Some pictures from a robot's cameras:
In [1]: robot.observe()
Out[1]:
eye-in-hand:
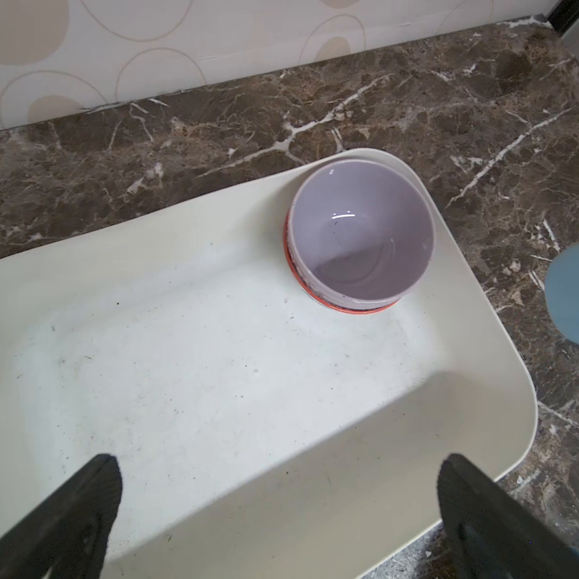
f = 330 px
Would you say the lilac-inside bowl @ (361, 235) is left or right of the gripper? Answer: Right
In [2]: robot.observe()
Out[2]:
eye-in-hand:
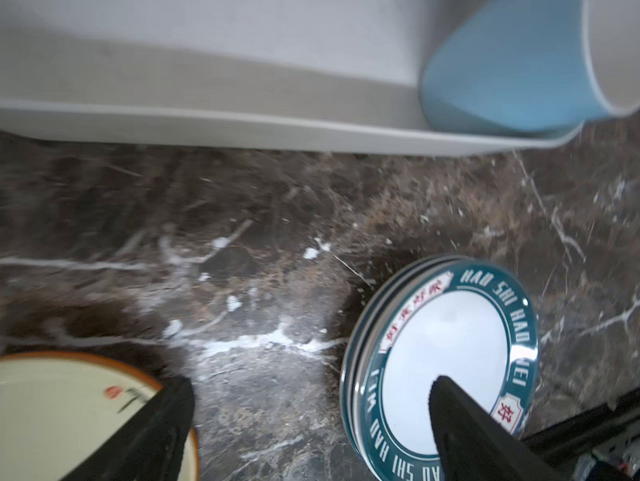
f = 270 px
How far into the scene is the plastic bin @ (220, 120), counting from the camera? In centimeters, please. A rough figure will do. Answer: 10 centimetres
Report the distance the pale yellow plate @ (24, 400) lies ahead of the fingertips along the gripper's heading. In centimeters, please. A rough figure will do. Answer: 3 centimetres
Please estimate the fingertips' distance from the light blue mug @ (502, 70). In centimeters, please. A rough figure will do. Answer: 18 centimetres
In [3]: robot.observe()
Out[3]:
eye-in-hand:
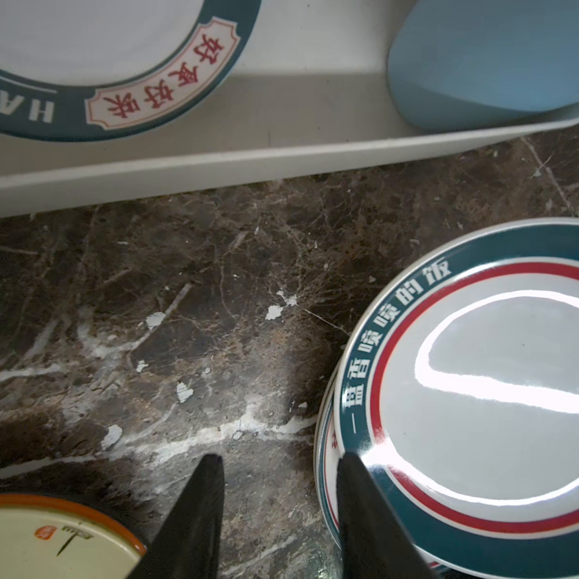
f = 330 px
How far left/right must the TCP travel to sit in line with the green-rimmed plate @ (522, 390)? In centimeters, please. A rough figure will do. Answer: Right by 14 centimetres
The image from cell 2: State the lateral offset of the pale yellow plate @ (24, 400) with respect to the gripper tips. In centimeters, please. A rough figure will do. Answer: Left by 14 centimetres
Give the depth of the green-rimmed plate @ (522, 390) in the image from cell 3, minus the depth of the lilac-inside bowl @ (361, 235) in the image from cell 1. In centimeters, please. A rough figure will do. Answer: -12 centimetres
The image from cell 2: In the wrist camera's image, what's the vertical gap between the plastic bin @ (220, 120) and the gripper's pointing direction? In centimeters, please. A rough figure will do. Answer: Up by 8 centimetres
